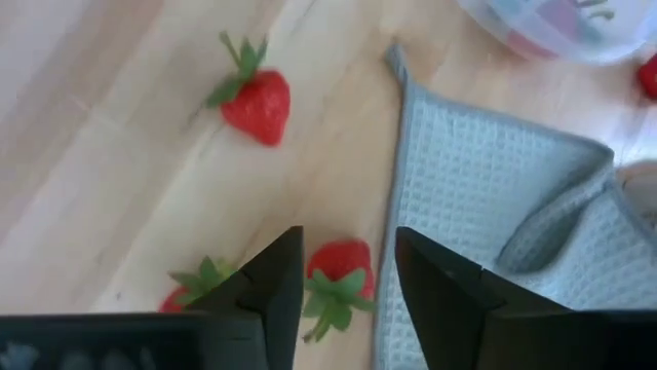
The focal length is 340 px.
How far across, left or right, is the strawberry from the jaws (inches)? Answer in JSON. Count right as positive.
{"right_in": -0.2}
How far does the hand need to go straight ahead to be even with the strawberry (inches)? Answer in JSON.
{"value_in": 1.7}
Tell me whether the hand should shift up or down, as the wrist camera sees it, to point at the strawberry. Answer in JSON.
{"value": "down"}
